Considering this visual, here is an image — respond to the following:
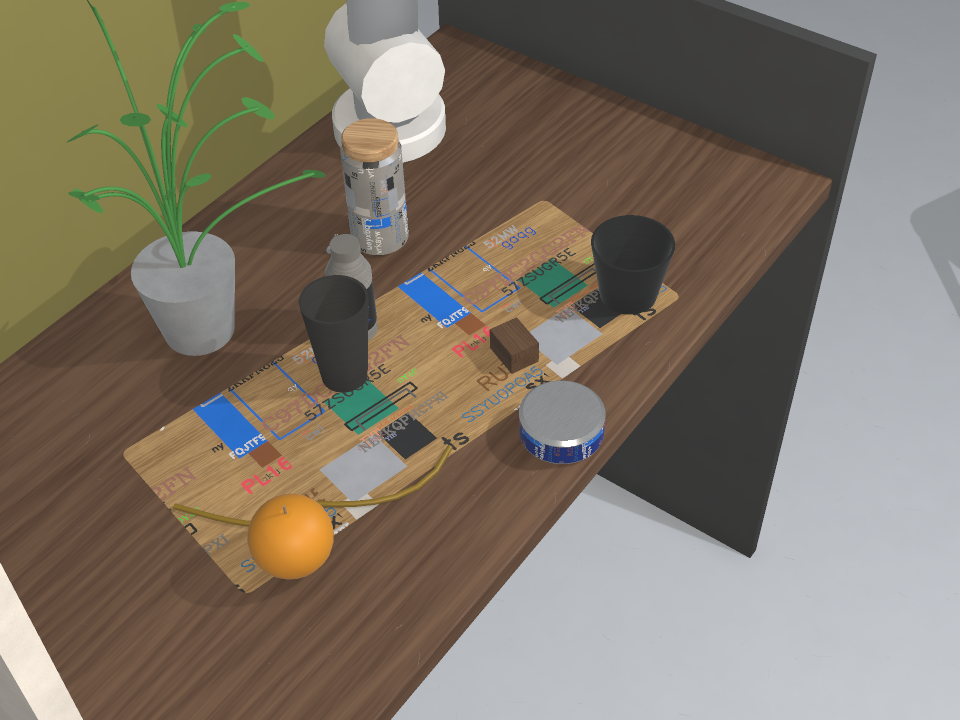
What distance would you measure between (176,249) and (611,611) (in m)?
1.058

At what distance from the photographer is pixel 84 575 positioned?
1.186 meters

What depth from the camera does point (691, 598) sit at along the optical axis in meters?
2.080

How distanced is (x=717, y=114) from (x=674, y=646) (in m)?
0.868

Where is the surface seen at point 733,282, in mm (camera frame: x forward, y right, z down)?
(1428, 281, -86)

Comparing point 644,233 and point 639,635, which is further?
point 639,635

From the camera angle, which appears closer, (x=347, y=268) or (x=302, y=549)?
(x=302, y=549)

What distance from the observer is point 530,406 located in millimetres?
1266

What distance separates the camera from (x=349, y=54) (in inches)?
59.22

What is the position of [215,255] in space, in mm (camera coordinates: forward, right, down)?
(1334, -274, -108)

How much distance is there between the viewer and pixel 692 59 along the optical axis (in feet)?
5.118

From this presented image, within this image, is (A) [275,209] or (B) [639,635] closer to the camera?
(A) [275,209]

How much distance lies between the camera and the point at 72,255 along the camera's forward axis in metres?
1.590

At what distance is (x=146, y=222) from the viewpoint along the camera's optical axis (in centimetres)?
167.5

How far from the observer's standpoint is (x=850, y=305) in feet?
8.264

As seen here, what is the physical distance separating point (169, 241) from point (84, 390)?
187 mm

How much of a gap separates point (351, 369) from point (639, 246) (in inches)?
13.74
